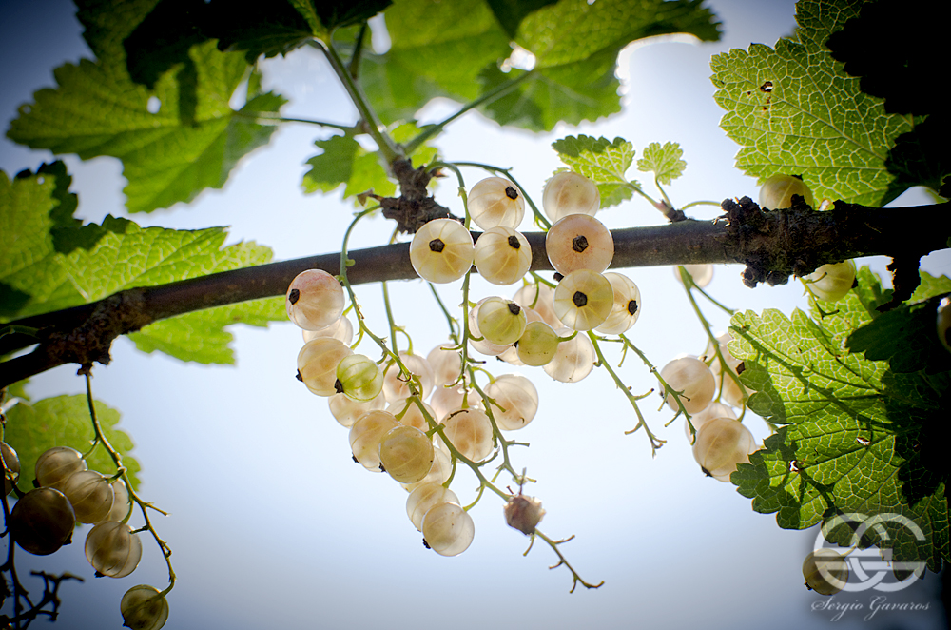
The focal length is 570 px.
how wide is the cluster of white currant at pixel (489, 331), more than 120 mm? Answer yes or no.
No.
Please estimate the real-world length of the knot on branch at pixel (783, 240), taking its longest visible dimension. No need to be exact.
About 17 mm.
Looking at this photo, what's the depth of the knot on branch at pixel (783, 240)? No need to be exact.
About 77 mm.
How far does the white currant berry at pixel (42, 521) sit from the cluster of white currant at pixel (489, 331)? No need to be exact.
About 65 mm.
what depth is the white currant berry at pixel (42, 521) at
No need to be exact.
About 77 mm.
